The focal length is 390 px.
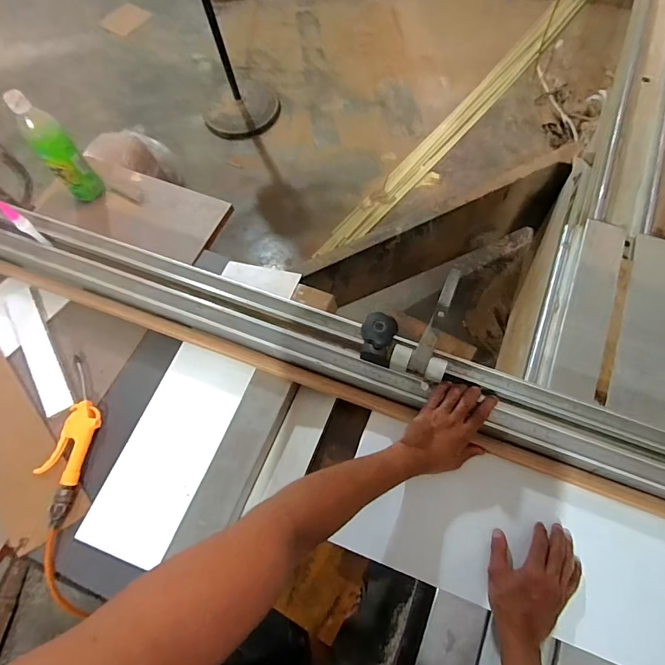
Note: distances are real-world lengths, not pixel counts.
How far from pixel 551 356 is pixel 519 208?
3.460ft

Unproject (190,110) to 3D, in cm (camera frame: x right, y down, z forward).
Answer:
(-74.9, -117.0, 232.7)

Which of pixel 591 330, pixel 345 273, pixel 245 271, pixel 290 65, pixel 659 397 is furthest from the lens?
pixel 290 65

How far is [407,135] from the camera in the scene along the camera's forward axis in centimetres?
206.4

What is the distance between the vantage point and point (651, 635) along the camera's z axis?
1.534ft

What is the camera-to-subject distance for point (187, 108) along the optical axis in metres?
2.318

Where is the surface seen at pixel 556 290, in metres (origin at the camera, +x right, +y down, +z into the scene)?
(0.419, -0.075, 0.721)

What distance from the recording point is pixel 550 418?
0.538 m

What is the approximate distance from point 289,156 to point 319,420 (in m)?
1.842

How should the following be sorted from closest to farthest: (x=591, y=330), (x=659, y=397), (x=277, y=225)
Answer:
(x=659, y=397) → (x=591, y=330) → (x=277, y=225)

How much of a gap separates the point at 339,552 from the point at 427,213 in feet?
3.681

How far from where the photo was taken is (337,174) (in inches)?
82.02

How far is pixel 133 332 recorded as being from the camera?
2.498 feet

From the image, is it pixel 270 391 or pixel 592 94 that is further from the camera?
pixel 592 94

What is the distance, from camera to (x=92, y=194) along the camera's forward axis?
90.7cm

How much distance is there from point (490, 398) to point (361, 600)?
0.998 meters

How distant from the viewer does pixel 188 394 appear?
0.684 m

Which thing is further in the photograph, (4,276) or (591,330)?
(4,276)

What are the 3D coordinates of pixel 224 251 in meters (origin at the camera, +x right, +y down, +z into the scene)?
(-0.518, -0.382, 2.027)

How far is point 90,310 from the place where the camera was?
793mm

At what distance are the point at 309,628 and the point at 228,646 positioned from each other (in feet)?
1.171

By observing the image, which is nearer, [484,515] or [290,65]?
[484,515]

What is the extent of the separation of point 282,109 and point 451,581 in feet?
7.472
